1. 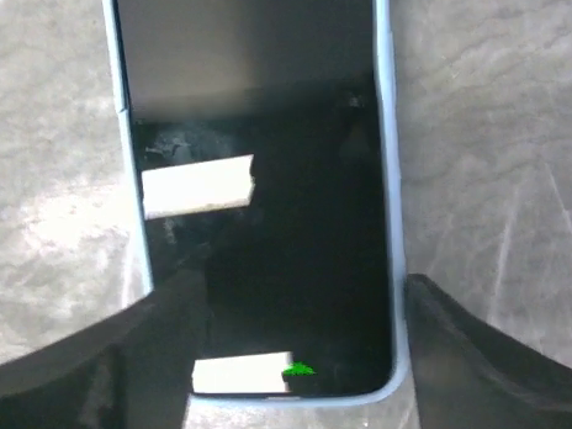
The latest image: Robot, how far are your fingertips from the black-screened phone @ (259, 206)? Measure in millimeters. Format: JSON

{"result_mm": 25}

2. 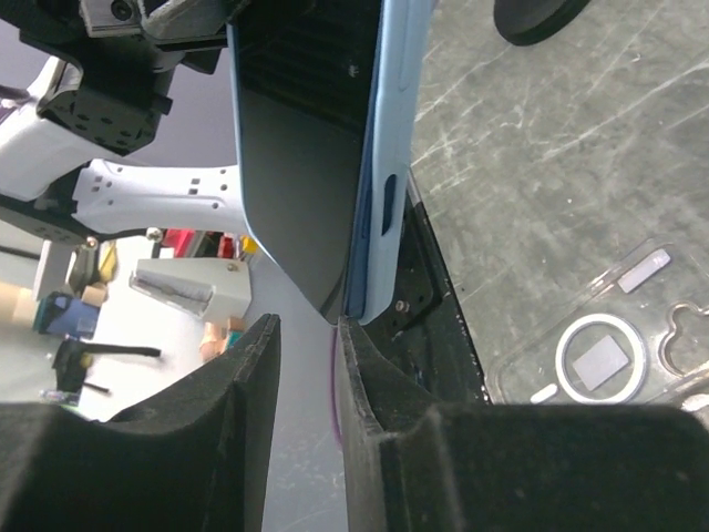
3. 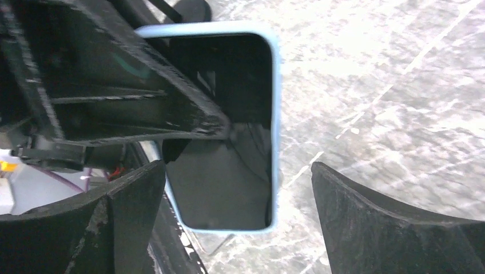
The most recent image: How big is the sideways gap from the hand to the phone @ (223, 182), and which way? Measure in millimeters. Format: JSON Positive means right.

{"right_mm": -9}

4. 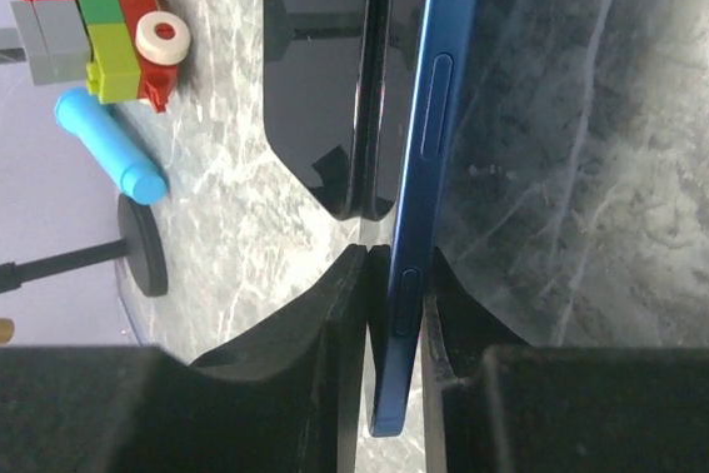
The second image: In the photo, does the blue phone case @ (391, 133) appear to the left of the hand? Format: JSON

{"result": false}

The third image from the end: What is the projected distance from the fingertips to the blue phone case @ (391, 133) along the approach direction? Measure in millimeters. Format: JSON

{"result_mm": 11}

